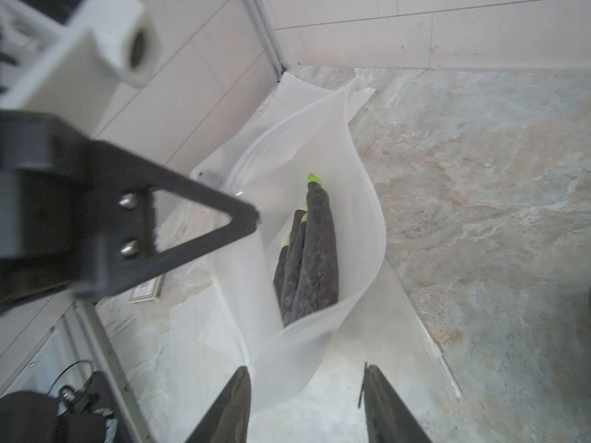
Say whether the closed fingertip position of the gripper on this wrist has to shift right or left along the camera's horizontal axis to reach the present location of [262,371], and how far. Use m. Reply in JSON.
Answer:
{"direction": "left", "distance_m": 0.026}

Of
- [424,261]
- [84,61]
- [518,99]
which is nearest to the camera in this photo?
[84,61]

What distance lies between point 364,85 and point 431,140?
8.01 inches

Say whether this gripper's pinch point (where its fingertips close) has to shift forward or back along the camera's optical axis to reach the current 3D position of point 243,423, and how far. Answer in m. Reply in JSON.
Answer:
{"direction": "back", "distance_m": 0.018}

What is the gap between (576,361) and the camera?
0.20 meters

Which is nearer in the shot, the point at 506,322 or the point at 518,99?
the point at 506,322

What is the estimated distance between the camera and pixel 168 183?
0.456ft

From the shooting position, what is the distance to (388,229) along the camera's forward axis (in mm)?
342

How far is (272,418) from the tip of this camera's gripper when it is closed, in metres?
0.25

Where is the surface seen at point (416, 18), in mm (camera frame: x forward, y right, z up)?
(436, 209, 325)

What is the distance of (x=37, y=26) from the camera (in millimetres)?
129

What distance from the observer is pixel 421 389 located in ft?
0.79

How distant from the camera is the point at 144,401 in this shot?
14.62 inches

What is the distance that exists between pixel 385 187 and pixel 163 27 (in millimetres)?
542

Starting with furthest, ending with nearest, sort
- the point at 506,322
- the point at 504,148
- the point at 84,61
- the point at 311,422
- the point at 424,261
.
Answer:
the point at 504,148 > the point at 424,261 > the point at 311,422 > the point at 506,322 > the point at 84,61

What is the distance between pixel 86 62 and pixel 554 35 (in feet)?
1.76

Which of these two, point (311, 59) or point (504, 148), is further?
point (311, 59)

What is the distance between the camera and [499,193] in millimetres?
301

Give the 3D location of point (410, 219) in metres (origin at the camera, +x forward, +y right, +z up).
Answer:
(0.334, 0.158, 0.001)

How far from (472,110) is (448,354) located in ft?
1.09

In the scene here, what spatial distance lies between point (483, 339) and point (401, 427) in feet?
0.82

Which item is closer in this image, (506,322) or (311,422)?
(506,322)

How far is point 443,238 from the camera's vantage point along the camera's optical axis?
304mm

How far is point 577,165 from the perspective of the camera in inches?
11.00

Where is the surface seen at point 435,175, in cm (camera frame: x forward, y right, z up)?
(35.0, 20.1, 6.0)

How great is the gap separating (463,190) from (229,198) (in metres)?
0.31

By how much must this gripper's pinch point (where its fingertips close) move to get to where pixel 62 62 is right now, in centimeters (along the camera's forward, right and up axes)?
(3.9, -11.8, 12.8)
